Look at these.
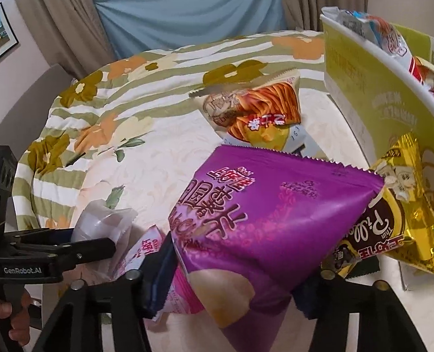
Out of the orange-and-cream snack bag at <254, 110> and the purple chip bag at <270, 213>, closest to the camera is the purple chip bag.
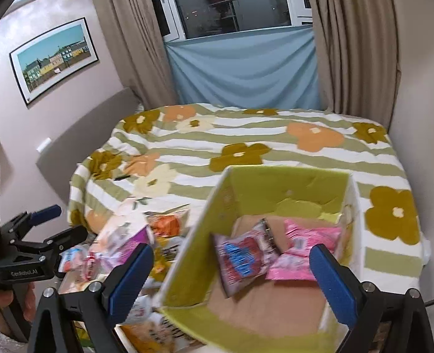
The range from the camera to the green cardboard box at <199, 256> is 298 mm.
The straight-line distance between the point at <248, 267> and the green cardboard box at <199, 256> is 84 mm.
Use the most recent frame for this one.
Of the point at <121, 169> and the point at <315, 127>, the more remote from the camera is the point at <121, 169>.
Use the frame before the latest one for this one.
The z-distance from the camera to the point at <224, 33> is 1138 mm.
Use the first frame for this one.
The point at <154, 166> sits 258 mm from the camera.
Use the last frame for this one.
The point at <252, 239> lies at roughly 309 mm from the camera.
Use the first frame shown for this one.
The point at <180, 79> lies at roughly 741 mm from the camera.
